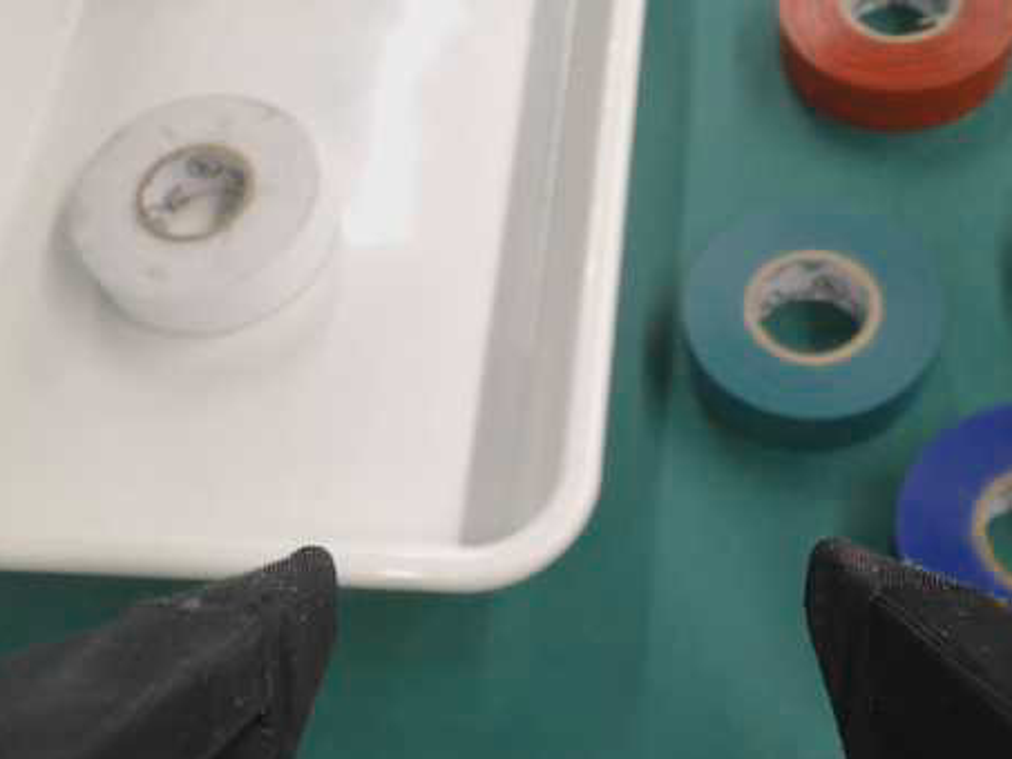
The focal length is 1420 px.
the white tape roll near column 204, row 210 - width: 74 millimetres
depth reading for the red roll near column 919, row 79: 417 millimetres
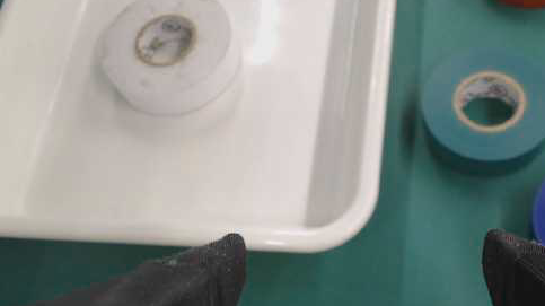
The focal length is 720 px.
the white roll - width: 73 millimetres
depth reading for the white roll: 410 millimetres
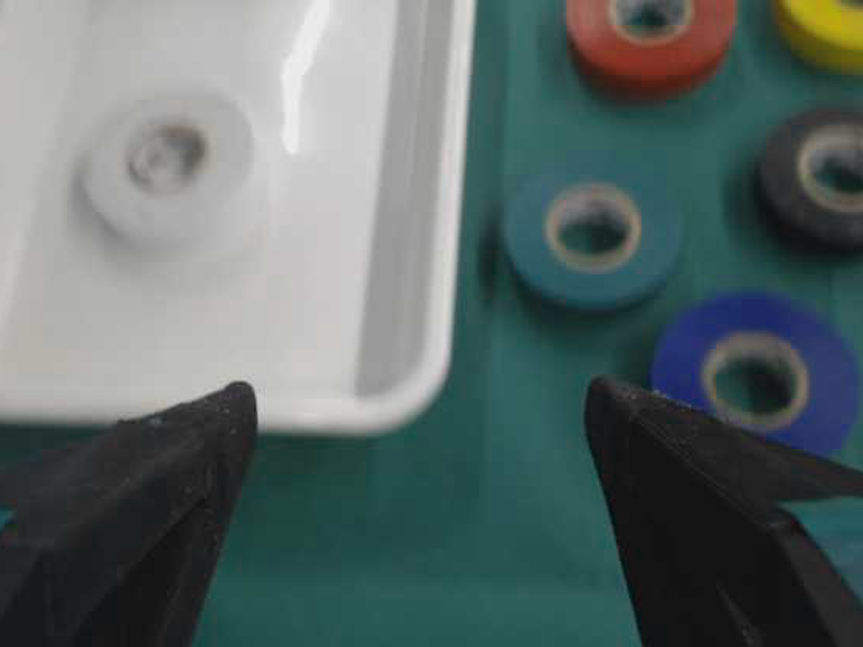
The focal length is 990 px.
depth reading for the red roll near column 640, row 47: 427 millimetres
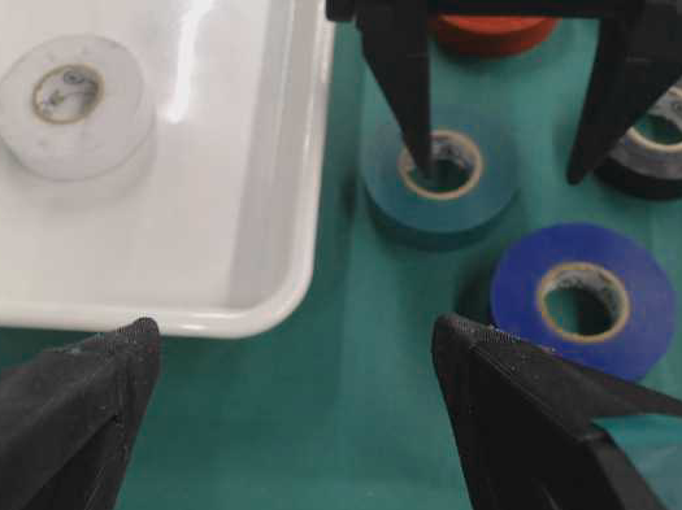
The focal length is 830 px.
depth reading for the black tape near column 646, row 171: 361 millimetres
